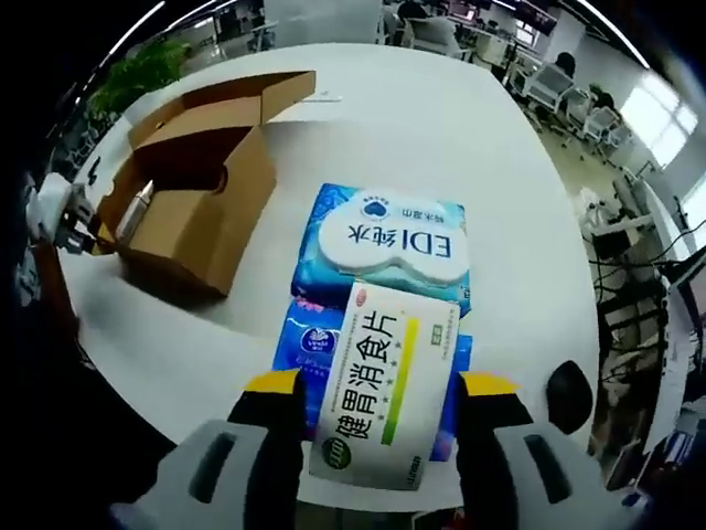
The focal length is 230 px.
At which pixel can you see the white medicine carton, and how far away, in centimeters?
[385,388], 11.0 centimeters

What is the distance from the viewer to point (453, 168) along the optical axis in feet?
0.947

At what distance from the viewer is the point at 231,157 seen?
0.527 feet

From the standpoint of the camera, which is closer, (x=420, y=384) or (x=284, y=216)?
(x=420, y=384)

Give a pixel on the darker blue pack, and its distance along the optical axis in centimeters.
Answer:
(318, 348), 14.2 centimeters

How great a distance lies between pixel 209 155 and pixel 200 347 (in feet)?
0.751

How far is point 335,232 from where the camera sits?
163mm

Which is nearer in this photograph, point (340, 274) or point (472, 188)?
point (340, 274)

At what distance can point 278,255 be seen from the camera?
0.746ft

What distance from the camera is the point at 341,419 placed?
103mm

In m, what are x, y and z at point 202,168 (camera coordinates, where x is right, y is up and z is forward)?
(-0.229, 0.139, 0.234)

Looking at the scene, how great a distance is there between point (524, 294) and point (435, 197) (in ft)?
0.519

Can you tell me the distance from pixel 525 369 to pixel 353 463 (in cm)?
20.4

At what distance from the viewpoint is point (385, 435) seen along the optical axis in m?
0.099

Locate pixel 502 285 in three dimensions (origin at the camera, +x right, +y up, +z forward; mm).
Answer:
(147, -17, 227)

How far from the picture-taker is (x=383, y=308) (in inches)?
4.95

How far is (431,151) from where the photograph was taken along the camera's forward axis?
11.76 inches

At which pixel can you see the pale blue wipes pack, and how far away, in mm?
(383, 252), 158 mm

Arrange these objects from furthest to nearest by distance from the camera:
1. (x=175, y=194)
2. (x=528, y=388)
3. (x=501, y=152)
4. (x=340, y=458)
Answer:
1. (x=501, y=152)
2. (x=175, y=194)
3. (x=528, y=388)
4. (x=340, y=458)

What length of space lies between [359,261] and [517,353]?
19.5cm
